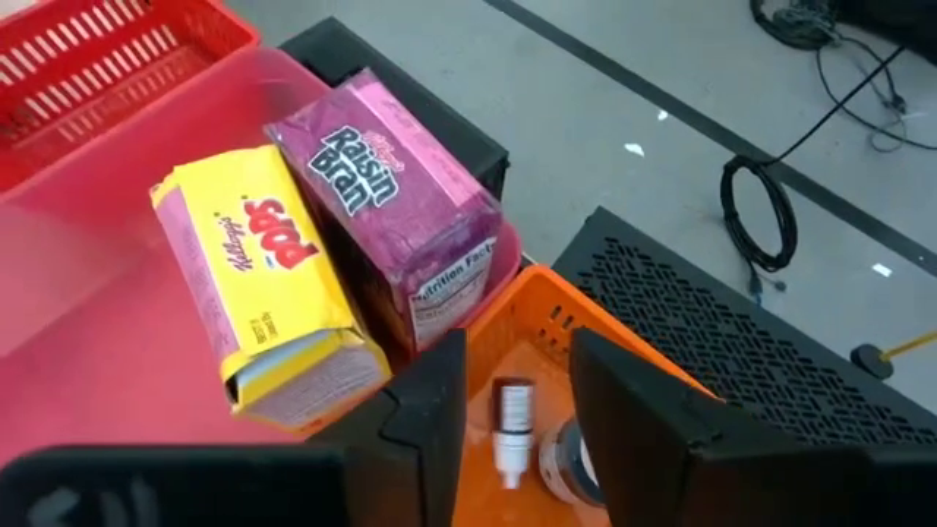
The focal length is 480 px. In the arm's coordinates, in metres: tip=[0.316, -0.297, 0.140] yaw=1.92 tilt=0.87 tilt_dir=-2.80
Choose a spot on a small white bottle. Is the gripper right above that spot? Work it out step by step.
Small white bottle: pixel (511, 425)
Spot straight below the gripper: (492, 435)
Error right in the picture: about 0.009 m
Error up in the picture: about 0.003 m
Picture right, in the arm's axes = (cos(yaw), sin(yaw)) = (cos(1.92), sin(1.92)) = (-0.342, 0.940)
Picture up, in the arm's axes = (-sin(yaw), cos(yaw)) = (-0.940, -0.342)
Move = error right * picture right + error up * picture up = 0.009 * (-0.342, 0.940) + 0.003 * (-0.940, -0.342) = (-0.006, 0.007) m
Target = tip + move = (0.316, -0.297) + (-0.006, 0.007) = (0.310, -0.290) m
Distance to move = sqrt((-0.006)^2 + 0.007^2) = 0.009 m
Lined up (within 0.02 m)? 0.009 < 0.02, so yes
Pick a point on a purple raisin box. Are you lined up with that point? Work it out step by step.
Purple raisin box: pixel (403, 205)
Spot straight below the gripper: (492, 435)
Error right in the picture: about -0.030 m
Error up in the picture: about 0.046 m
Picture right, in the arm's axes = (cos(yaw), sin(yaw)) = (cos(1.92), sin(1.92)) = (-0.342, 0.940)
Picture up, in the arm's axes = (-sin(yaw), cos(yaw)) = (-0.940, -0.342)
Move = error right * picture right + error up * picture up = -0.030 * (-0.342, 0.940) + 0.046 * (-0.940, -0.342) = (-0.033, -0.044) m
Target = tip + move = (0.316, -0.297) + (-0.033, -0.044) = (0.283, -0.341) m
Distance to move = sqrt((-0.033)^2 + (-0.044)^2) = 0.055 m
Lined up (within 0.02 m)? 0.055 >= 0.02, so no
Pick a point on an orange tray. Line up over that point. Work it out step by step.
Orange tray: pixel (551, 384)
Spot straight below the gripper: (492, 435)
Error right in the picture: about 0.031 m
Error up in the picture: about 0.028 m
Picture right, in the arm's axes = (cos(yaw), sin(yaw)) = (cos(1.92), sin(1.92)) = (-0.342, 0.940)
Picture up, in the arm's axes = (-sin(yaw), cos(yaw)) = (-0.940, -0.342)
Move = error right * picture right + error up * picture up = 0.031 * (-0.342, 0.940) + 0.028 * (-0.940, -0.342) = (-0.037, 0.020) m
Target = tip + move = (0.316, -0.297) + (-0.037, 0.020) = (0.279, -0.277) m
Distance to move = sqrt((-0.037)^2 + 0.020^2) = 0.042 m
Lined up before the move (within 0.02 m)? 0.042 >= 0.02, so no
